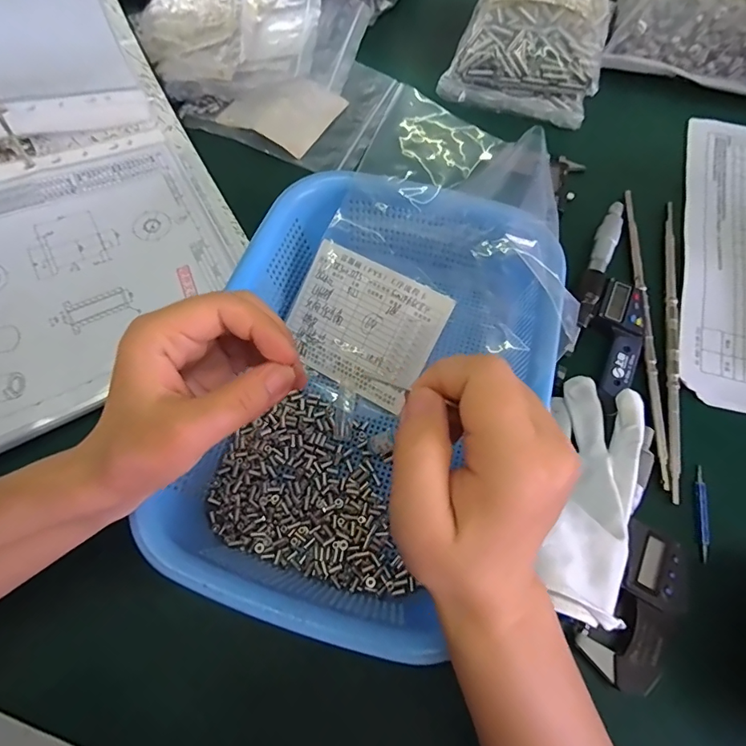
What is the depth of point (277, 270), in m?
0.256
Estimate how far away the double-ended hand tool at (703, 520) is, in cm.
29.7
